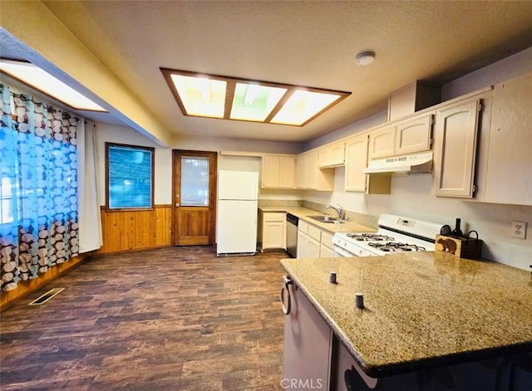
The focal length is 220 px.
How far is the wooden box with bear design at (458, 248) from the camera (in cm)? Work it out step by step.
Endpoints: (434, 244), (482, 249)
Physical span ≈ 35.8 cm
Span in the image = √((482 - 434)² + (249 - 244)²) = 48 px
Distance = focal length · physical span / span in the image = 220 · 35.8 / 48 = 164.1 cm
